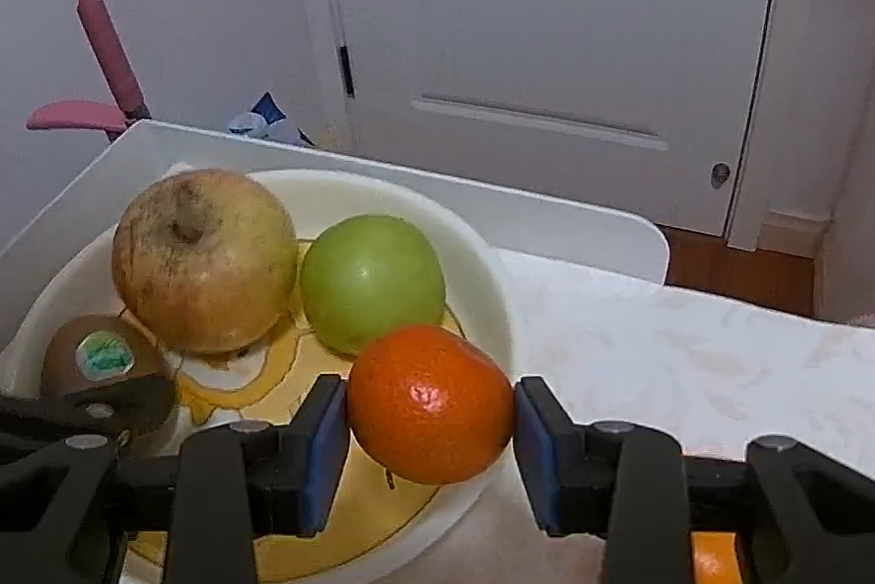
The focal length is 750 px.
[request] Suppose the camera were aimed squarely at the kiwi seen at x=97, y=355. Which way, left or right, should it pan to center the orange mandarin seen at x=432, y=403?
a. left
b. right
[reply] b
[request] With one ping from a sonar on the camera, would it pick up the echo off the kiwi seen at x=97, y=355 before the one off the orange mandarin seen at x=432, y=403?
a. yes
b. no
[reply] b
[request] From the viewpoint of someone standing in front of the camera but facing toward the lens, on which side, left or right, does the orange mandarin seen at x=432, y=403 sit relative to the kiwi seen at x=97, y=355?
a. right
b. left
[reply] b
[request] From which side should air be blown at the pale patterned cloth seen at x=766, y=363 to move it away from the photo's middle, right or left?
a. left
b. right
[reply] a
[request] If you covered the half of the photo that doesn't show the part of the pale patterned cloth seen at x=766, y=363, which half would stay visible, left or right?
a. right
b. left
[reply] a
